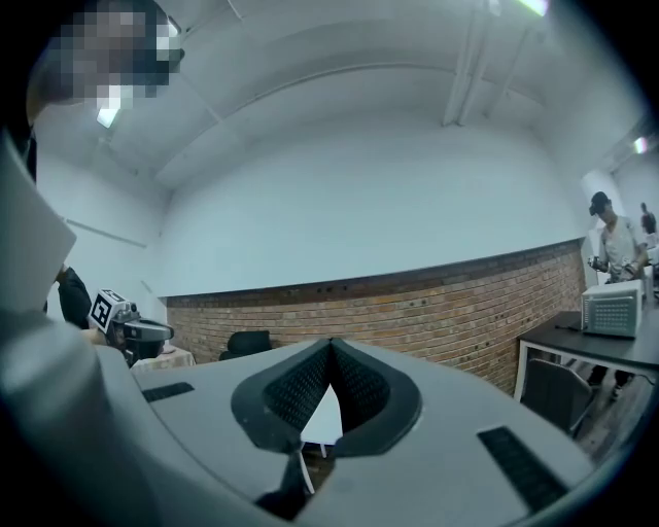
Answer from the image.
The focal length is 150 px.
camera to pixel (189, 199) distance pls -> Maybe 1.63 m.
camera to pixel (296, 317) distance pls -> Maybe 1.15 m.
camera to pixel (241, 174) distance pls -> Maybe 1.43 m.
